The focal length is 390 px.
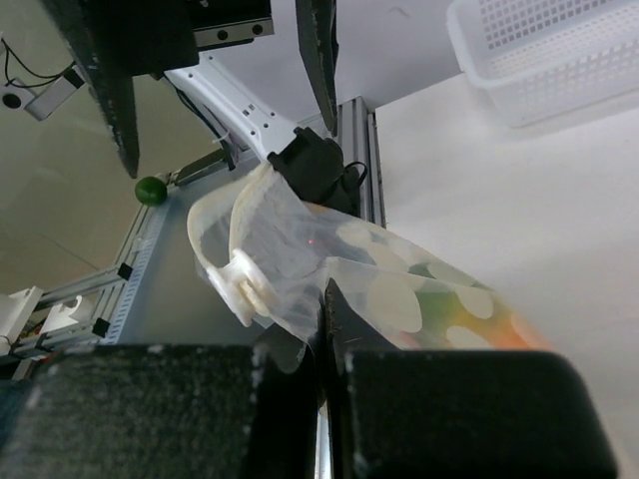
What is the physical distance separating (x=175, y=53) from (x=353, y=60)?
572 mm

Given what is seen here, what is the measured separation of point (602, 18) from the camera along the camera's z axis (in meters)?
0.578

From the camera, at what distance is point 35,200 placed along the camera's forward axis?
1396mm

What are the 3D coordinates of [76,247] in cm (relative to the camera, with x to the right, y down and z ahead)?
(-95.5, 2.3, 149.2)

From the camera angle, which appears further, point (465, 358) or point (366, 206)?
point (366, 206)

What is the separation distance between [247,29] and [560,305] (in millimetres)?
360

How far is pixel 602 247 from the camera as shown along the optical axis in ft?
1.262

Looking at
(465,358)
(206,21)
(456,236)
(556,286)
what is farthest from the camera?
(456,236)

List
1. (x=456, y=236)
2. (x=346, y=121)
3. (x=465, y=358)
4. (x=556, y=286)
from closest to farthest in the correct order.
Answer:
(x=465, y=358) < (x=556, y=286) < (x=456, y=236) < (x=346, y=121)

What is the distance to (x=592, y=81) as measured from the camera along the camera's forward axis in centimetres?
45.0

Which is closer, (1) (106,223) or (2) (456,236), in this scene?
(2) (456,236)

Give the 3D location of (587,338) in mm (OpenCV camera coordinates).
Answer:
(236, 86, 345)

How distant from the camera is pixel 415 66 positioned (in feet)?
2.379

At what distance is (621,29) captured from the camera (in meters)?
0.547

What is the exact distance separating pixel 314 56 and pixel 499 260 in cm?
32.8

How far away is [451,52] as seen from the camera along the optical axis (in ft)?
2.294

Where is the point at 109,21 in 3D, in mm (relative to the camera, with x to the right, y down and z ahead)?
(-105, -108, 190)

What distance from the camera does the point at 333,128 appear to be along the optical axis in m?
0.208

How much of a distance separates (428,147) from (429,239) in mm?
176

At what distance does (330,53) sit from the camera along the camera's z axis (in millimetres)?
193

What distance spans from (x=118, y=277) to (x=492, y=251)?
67.0 centimetres

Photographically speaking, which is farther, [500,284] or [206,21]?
[500,284]

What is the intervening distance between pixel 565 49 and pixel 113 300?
87.6 cm
